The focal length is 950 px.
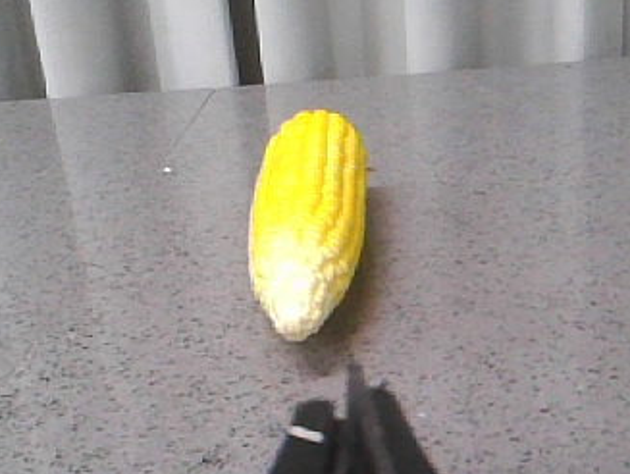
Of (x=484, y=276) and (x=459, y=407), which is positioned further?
(x=484, y=276)

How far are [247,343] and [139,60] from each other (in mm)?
478

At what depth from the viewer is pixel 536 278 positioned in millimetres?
382

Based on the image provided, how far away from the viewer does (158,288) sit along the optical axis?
407 mm

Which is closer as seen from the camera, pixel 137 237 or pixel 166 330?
pixel 166 330

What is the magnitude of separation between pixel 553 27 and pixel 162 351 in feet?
1.549

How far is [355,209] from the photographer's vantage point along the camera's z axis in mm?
384

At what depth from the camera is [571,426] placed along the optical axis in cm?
28.8

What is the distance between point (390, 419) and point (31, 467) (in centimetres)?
21.9

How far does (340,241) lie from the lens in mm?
351

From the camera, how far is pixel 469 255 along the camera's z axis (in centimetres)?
40.8

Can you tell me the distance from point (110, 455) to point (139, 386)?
0.039m

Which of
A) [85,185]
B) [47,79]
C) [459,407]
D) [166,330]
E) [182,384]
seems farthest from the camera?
[47,79]

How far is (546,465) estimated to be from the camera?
272mm

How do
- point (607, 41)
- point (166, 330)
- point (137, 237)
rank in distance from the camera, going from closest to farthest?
point (166, 330) → point (137, 237) → point (607, 41)

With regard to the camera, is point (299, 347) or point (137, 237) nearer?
point (299, 347)

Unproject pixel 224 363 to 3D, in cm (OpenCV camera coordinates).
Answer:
(-3.2, 4.5, 34.3)

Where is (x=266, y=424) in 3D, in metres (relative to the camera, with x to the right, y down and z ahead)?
(-0.015, 0.060, 0.304)

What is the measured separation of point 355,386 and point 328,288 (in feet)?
0.118

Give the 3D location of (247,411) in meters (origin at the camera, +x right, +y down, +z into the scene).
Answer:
(-0.022, 0.057, 0.313)

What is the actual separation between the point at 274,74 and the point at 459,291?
41.0 cm

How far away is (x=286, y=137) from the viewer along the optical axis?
1.451ft

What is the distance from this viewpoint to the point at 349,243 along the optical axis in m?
0.359
